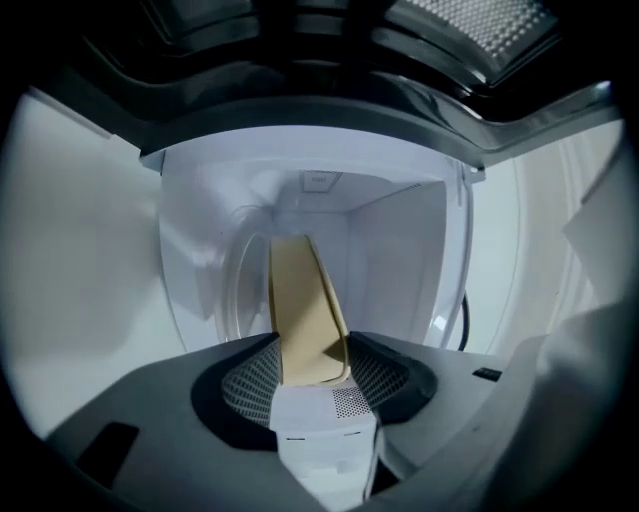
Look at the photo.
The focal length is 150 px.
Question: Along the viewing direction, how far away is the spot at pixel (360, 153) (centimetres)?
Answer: Approx. 9.2 cm

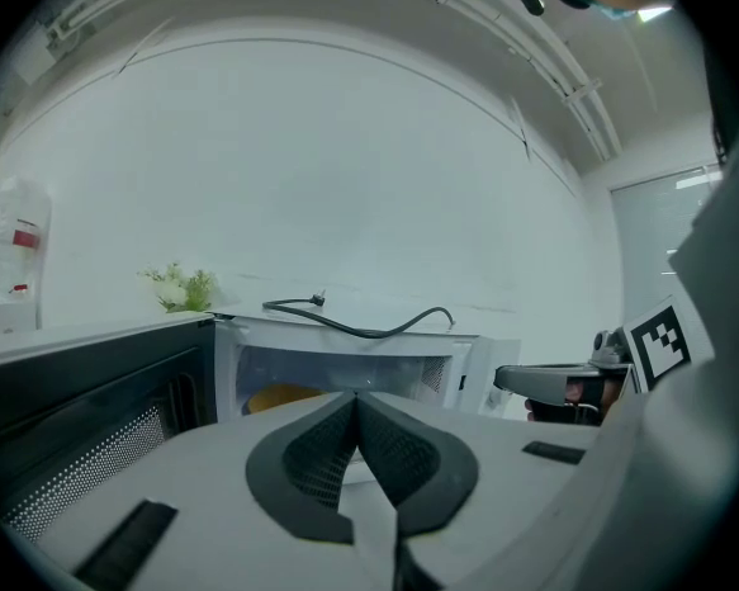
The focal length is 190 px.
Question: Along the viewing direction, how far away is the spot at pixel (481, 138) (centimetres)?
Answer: Approx. 70.1 cm

